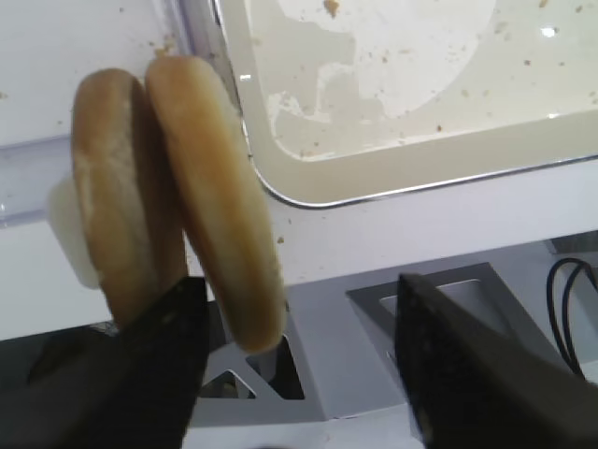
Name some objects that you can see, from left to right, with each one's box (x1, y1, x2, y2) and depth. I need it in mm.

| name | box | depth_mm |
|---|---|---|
| clear plastic container | [0, 0, 205, 226] | 168 |
| beige tray | [218, 0, 598, 207] | 191 |

